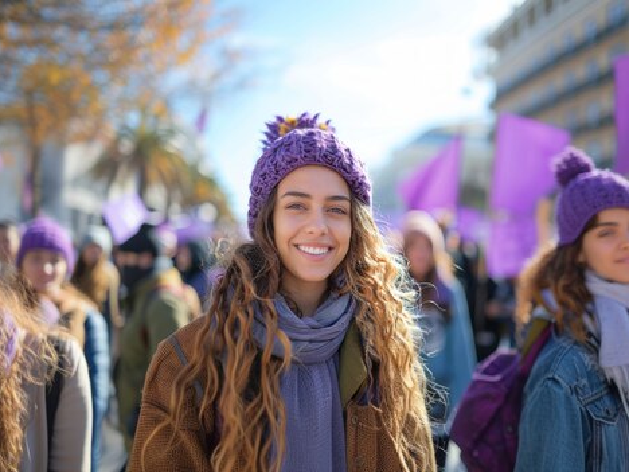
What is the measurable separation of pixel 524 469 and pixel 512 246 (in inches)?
232

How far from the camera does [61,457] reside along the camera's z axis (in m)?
2.26

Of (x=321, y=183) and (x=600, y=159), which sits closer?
(x=321, y=183)

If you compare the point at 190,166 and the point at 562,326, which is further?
the point at 190,166

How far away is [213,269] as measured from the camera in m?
2.61

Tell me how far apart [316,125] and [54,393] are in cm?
135

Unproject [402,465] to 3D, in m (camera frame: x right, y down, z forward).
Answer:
(0.27, 0.70, 1.84)

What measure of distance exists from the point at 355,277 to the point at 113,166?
26.6 meters

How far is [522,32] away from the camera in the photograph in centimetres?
752

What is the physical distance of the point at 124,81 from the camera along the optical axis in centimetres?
958

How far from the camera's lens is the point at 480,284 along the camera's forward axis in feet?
24.0

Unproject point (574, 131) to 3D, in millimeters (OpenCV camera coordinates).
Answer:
(17102, -6896, 39299)

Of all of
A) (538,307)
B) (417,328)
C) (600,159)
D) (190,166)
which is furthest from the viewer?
(600,159)

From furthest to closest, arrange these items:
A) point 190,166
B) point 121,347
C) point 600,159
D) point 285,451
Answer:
point 600,159, point 190,166, point 121,347, point 285,451

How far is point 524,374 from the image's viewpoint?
8.12ft

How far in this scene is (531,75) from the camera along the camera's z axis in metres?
39.0

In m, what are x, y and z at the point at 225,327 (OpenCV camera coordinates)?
(-0.26, 0.27, 1.81)

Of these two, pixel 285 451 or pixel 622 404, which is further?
pixel 622 404

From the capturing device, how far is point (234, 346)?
5.84 feet

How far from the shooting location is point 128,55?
893 cm

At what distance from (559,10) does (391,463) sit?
4706mm

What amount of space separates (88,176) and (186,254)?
79.8ft

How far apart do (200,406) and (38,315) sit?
109 centimetres
